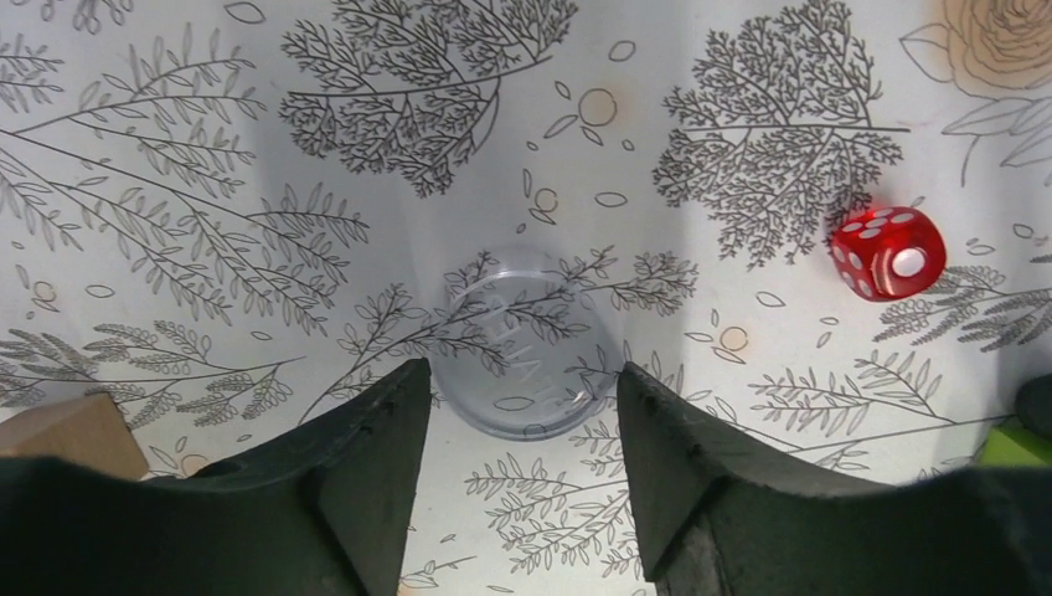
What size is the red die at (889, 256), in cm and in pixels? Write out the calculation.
Physical size ≈ 2.4 cm
Opposite edges: (873, 207), (903, 299)
Apparent size = sqrt((903 - 873)^2 + (299 - 207)^2) = 97 px
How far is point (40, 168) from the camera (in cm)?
14.1
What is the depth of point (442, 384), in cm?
15.6
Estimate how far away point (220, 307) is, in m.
0.15
